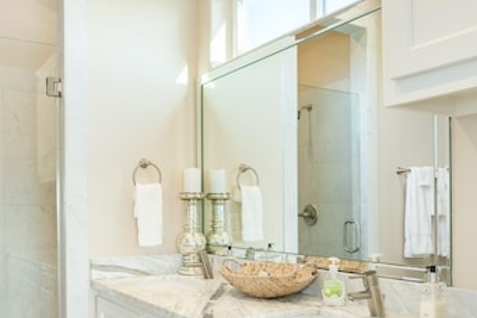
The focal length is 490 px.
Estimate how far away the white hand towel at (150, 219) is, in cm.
246.5
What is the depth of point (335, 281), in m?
1.69
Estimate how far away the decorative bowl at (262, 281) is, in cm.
181.4
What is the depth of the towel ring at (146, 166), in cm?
251.8
